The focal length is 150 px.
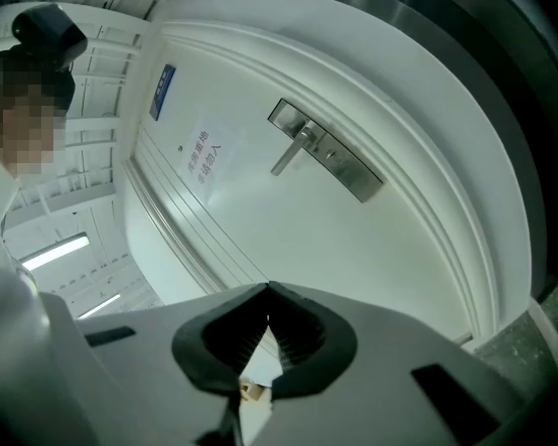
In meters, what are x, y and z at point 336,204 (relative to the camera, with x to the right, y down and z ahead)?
(0.138, -0.042, 0.349)

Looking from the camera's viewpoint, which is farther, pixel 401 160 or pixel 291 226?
pixel 291 226

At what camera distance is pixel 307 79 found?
0.261 metres

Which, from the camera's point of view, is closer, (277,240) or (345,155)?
(345,155)

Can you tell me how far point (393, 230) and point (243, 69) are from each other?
579 millimetres

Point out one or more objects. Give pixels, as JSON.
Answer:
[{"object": "lock plate", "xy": [344, 168]}]

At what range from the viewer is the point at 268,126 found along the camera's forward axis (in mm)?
335

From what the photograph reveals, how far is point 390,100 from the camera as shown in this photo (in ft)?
0.663

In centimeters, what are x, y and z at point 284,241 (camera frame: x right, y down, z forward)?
(1.6, 5.1, 42.6)

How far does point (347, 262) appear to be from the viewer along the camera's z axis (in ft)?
1.255

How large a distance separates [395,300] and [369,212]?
0.289 metres

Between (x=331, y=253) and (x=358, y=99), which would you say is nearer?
(x=358, y=99)

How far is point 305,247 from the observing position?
410 mm

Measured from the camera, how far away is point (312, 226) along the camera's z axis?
1.265 feet

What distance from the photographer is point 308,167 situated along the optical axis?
1.119 feet

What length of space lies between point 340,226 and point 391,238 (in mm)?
132

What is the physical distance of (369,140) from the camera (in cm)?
27.5

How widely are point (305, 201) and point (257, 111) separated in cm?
26.6
